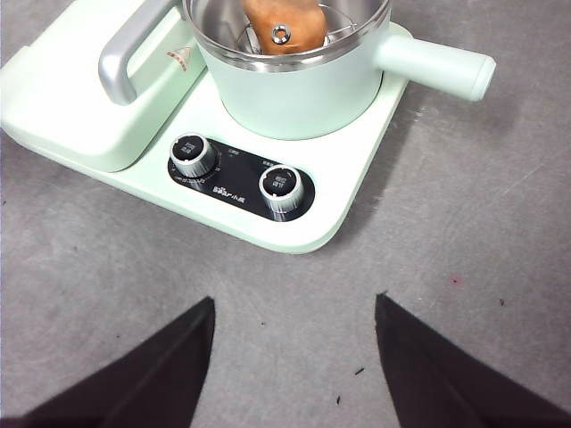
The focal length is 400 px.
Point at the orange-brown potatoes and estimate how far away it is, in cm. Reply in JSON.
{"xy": [281, 21], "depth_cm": 30.2}
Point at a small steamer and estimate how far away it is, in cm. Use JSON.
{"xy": [303, 89], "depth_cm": 29.4}
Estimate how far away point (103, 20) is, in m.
0.402
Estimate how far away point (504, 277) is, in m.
0.328
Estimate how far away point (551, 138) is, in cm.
38.0
